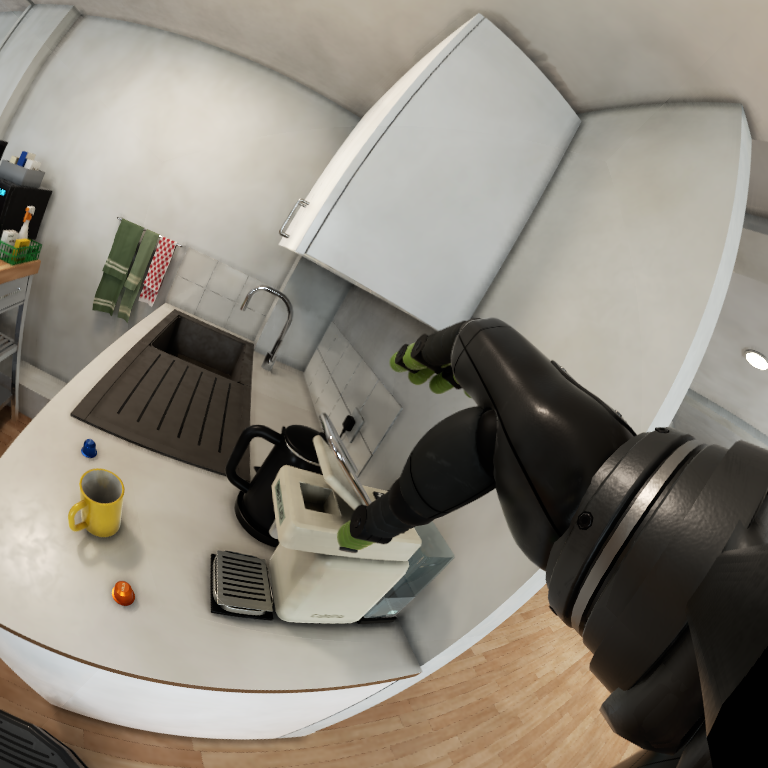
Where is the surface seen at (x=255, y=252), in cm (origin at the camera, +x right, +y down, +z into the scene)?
(-64.7, -66.2, 147.9)

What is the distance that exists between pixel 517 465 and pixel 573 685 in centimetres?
285.8

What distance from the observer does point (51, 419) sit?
0.44 metres

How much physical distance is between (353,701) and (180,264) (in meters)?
1.84

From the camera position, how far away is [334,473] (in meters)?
0.36

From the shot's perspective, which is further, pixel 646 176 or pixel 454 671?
pixel 454 671

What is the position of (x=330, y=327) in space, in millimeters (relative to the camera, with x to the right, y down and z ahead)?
(-260, -275, 1568)

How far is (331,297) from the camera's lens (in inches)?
61.48

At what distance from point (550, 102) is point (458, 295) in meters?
0.61

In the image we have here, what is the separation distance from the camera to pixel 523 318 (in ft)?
1.99

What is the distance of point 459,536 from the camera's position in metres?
0.54

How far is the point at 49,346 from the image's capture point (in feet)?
3.89

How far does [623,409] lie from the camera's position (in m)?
0.38

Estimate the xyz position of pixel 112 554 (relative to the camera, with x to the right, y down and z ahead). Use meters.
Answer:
(-0.424, 0.266, 0.340)

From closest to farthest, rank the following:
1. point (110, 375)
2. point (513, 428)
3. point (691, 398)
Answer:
point (513, 428) → point (110, 375) → point (691, 398)

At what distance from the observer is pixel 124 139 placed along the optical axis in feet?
3.10

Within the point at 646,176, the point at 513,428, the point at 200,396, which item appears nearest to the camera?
the point at 513,428

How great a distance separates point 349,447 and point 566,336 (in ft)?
2.25

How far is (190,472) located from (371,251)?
606mm

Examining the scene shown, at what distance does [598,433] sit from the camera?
68mm

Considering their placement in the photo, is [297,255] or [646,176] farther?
[297,255]

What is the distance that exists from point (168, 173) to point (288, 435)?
5.032 ft

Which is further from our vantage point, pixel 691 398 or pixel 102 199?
pixel 691 398
